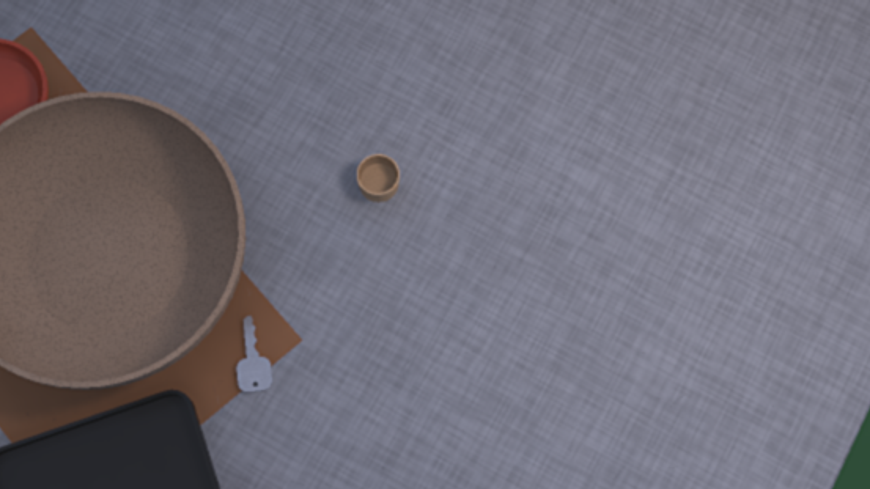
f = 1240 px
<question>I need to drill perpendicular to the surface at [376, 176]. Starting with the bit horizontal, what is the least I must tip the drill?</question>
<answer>~90°</answer>
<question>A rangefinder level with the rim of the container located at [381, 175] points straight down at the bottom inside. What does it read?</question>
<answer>~16 mm</answer>
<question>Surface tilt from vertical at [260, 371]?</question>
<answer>~90°</answer>
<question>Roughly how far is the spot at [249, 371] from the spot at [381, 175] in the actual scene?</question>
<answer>~181 mm</answer>
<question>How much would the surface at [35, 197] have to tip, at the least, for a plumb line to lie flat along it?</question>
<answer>~65°</answer>
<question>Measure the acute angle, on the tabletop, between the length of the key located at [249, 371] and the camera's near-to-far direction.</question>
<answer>~12°</answer>
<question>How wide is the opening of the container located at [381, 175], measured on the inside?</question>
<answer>~30 mm</answer>
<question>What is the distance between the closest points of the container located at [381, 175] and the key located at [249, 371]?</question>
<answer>~126 mm</answer>
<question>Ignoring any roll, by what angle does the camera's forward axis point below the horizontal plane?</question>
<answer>~74°</answer>
